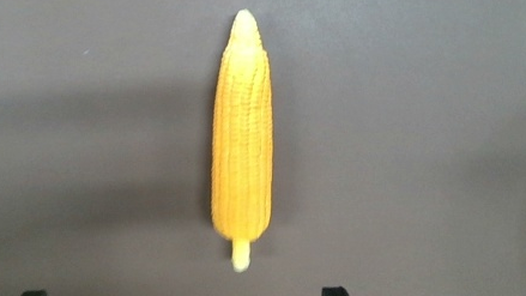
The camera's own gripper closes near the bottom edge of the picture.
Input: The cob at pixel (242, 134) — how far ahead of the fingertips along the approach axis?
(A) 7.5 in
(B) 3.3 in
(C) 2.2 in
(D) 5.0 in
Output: A
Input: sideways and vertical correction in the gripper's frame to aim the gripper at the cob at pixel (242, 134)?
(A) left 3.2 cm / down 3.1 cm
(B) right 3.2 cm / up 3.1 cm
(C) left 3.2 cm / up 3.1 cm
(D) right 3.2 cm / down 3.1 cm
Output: B
